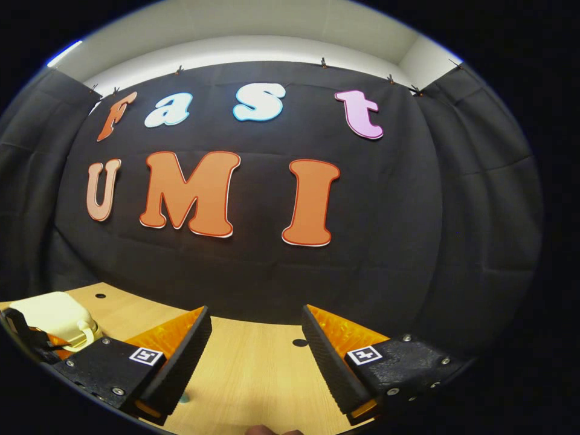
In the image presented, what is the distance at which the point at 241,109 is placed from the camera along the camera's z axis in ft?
1.990

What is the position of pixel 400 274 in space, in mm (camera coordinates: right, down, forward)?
(440, 239, 635)

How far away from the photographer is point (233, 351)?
42.5cm

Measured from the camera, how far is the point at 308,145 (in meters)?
0.609

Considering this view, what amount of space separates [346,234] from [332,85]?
2.225ft

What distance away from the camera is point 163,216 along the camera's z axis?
56.7cm

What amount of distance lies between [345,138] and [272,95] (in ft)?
1.100

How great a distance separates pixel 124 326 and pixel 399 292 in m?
1.016

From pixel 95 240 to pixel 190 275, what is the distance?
1.743ft

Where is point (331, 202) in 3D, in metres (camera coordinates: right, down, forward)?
(0.136, -0.054, 0.613)

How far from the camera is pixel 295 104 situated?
2.000 ft

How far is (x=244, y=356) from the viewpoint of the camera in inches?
16.06

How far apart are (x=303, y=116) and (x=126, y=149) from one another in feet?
2.431

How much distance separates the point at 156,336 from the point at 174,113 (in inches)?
34.37

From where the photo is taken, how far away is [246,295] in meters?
0.609

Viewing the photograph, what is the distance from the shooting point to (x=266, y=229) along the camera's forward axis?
60.0 cm

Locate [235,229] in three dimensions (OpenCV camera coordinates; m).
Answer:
(-0.171, 0.042, 0.591)

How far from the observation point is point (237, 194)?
0.590 meters
